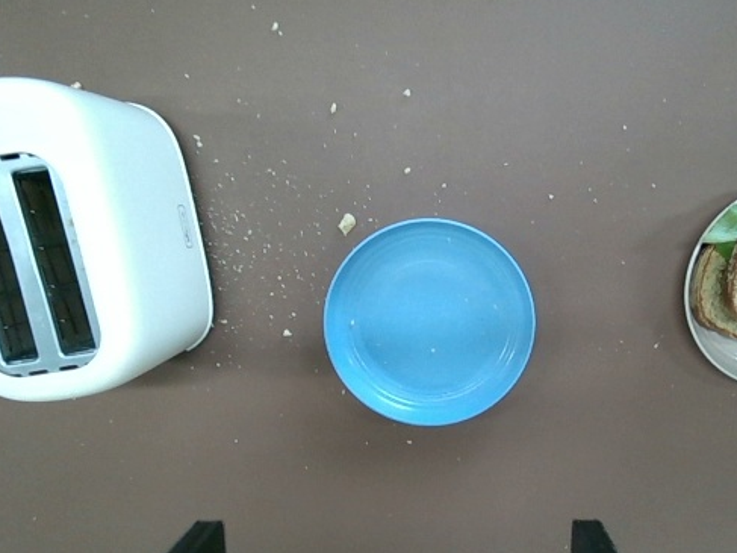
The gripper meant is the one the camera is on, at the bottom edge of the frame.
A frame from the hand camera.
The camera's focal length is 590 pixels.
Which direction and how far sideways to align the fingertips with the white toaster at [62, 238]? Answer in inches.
left 10.2
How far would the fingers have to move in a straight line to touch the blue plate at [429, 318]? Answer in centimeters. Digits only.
40.5
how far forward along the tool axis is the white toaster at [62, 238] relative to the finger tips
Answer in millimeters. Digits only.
261
